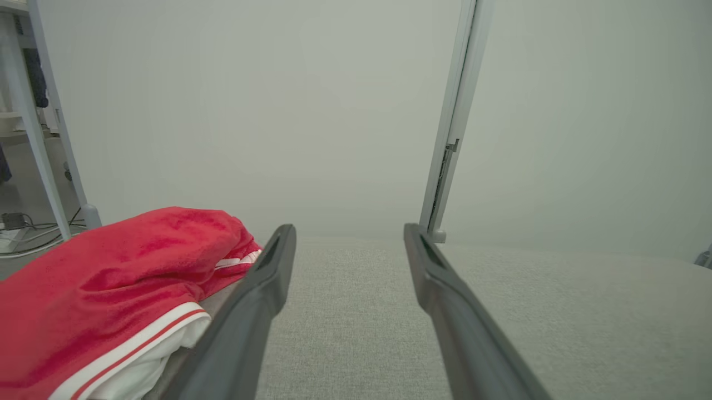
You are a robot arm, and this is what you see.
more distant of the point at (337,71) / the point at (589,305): The point at (337,71)
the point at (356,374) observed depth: 21.9 centimetres
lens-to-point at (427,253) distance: 8.8 centimetres
